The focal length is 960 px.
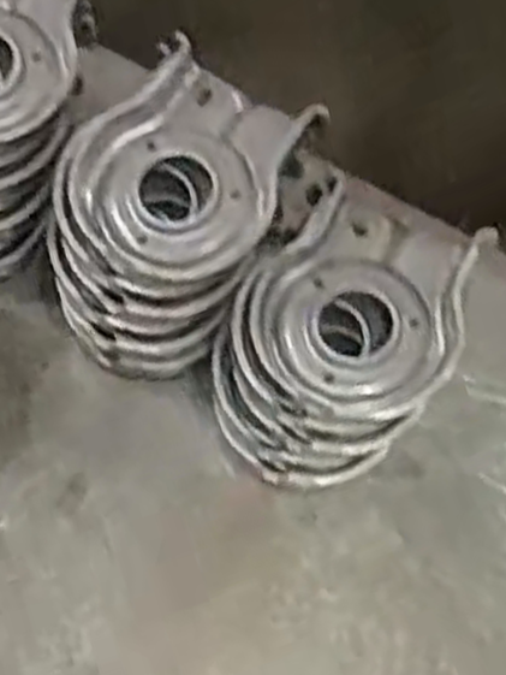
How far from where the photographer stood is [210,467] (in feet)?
1.767

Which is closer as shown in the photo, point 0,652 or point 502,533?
point 0,652

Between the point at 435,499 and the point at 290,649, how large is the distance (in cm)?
12.0

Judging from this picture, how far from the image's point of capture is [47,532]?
0.517 m

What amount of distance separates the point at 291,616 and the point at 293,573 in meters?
0.024

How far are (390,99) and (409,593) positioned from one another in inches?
57.83

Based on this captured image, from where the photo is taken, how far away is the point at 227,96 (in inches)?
21.19

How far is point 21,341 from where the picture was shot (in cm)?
57.5

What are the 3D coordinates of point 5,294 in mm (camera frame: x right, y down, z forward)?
(-154, -27, 594)

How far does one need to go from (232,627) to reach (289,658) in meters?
0.034

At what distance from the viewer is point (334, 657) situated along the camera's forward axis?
0.501 meters

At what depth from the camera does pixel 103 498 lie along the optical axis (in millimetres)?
529

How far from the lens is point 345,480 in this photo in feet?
1.757

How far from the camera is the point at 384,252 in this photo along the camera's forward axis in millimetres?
525

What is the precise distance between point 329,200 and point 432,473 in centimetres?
16.4

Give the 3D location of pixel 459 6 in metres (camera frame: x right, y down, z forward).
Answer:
(0.335, -0.538, 1.722)

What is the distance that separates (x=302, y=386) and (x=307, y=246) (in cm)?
7.4

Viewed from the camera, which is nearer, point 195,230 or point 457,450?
point 195,230

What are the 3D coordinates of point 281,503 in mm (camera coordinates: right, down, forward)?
(16, 93, 534)

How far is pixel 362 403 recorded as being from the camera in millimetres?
493
